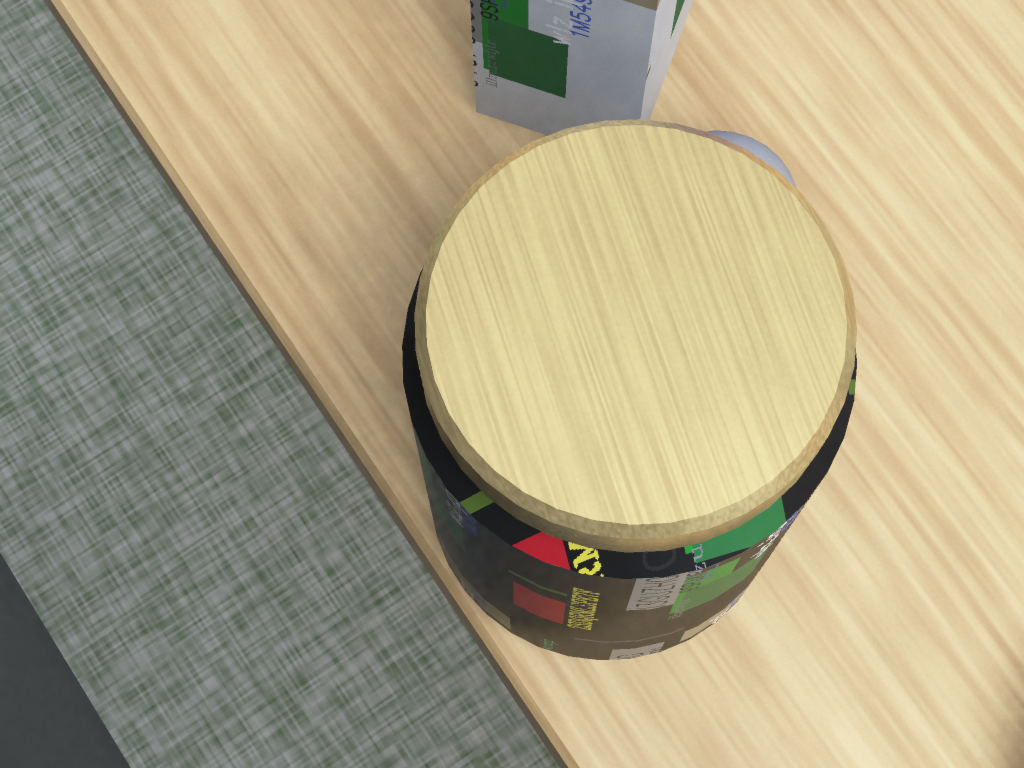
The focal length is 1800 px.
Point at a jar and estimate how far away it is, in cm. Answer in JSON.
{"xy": [625, 382], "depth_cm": 29.7}
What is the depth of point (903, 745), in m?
0.406
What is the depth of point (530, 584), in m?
0.336
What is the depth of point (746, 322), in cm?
30.0
